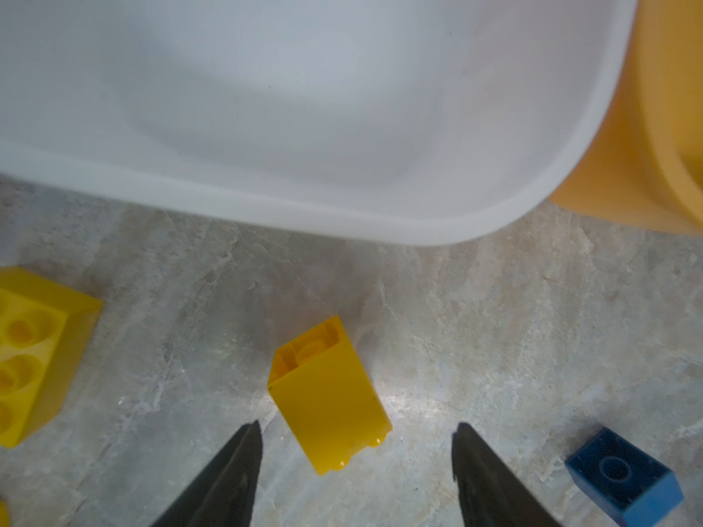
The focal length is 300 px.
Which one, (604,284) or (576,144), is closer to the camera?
(576,144)

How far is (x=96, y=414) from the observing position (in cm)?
12.2

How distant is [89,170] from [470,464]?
106 millimetres

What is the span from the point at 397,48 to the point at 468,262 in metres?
0.092

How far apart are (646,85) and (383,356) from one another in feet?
0.395

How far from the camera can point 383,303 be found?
0.447ft

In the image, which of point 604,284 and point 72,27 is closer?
point 72,27

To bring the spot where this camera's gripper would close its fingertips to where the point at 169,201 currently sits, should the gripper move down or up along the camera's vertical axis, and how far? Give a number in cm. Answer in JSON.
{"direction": "up", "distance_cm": 6.4}

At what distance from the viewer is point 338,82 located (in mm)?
119

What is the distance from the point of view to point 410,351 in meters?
0.141

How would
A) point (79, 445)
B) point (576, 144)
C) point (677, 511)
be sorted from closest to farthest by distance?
point (576, 144)
point (79, 445)
point (677, 511)

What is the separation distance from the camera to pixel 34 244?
11.2 cm

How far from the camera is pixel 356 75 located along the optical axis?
0.120 m

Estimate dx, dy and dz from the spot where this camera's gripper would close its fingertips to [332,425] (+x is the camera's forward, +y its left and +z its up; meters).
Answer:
(0.014, 0.008, -0.002)

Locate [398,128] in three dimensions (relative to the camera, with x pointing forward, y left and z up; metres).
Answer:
(0.125, -0.020, 0.053)

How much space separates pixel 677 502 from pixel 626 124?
0.177 m

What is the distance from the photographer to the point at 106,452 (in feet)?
0.406

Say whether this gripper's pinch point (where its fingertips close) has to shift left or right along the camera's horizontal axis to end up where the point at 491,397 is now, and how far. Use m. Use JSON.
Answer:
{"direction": "right", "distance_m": 0.072}

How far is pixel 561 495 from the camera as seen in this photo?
0.166 meters

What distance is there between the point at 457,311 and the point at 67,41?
0.175 meters

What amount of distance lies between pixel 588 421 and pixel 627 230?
10.1 centimetres

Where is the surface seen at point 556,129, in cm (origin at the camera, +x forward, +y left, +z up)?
(7.4, -5.1, 3.1)

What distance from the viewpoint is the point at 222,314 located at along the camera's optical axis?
125mm

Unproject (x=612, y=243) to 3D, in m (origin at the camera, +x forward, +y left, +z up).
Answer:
(0.153, -0.138, 0.010)

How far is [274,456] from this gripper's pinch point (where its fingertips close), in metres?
0.064

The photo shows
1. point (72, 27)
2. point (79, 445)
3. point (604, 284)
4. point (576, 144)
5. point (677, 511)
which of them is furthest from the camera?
point (677, 511)

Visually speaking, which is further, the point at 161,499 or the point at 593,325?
the point at 593,325
